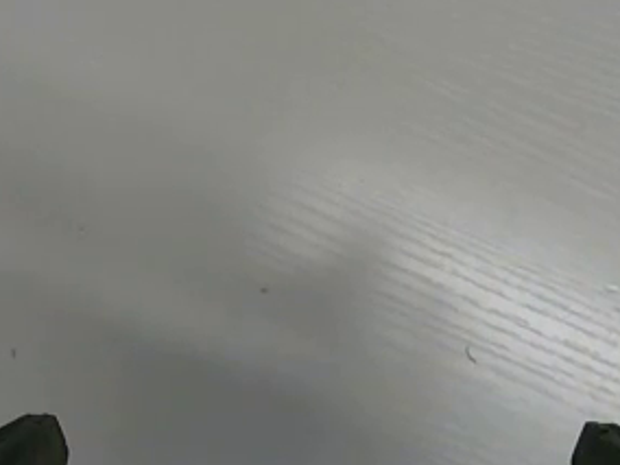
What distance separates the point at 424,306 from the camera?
11.62 inches

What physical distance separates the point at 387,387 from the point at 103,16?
161 millimetres

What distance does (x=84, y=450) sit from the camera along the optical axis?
0.298 m

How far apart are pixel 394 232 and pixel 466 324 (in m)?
0.040

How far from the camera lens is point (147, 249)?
300mm

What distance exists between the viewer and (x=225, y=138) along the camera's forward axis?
30.1cm

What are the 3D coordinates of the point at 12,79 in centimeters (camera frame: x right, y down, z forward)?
(-10.3, -5.2, 30.5)

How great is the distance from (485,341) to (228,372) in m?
0.090

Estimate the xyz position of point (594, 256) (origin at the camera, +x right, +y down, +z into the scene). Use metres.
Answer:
(0.098, 0.009, 0.294)

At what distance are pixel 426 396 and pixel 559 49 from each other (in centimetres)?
12.7

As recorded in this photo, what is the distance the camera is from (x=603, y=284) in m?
0.293

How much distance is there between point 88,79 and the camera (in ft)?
0.998

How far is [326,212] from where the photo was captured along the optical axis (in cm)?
29.8

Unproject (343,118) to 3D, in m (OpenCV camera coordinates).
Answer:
(0.012, -0.038, 0.300)

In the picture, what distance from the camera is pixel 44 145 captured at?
0.997 ft

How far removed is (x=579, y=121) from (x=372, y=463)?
13.8cm

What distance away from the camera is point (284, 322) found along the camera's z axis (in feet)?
0.975

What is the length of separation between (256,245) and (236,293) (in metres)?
0.018
